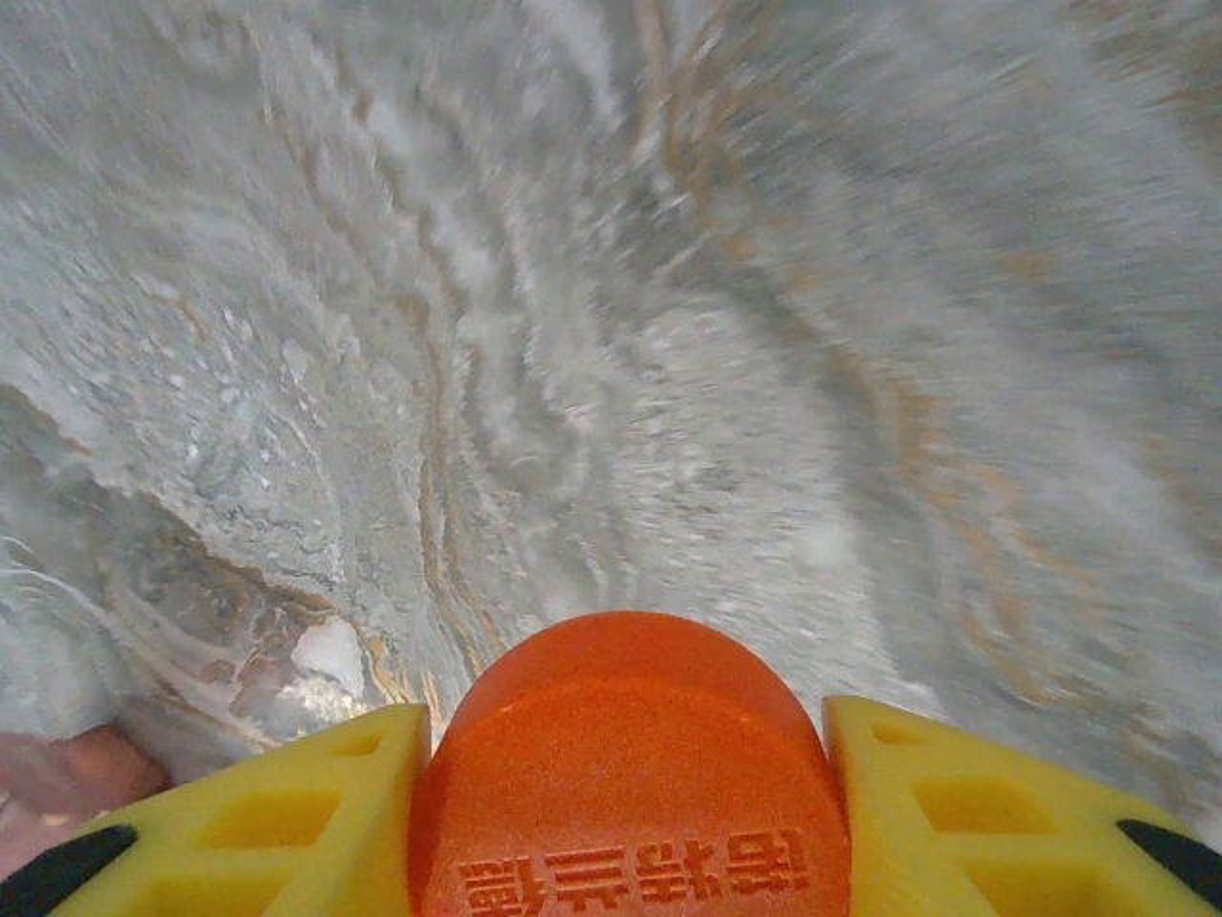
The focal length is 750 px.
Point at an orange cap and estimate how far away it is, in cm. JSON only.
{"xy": [631, 768], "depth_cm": 7.5}
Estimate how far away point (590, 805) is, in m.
0.07
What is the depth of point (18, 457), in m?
0.20
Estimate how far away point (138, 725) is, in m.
0.20
